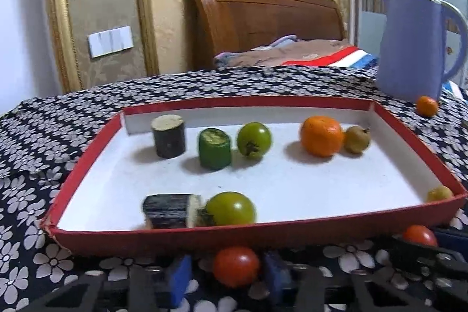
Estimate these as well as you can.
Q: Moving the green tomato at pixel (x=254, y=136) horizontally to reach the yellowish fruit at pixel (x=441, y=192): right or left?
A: right
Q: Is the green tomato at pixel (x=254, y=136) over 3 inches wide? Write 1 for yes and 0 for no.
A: 0
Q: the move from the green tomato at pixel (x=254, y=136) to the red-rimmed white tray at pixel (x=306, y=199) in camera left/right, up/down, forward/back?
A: 1.5 inches to the right, 2.1 inches down and 1.1 inches back
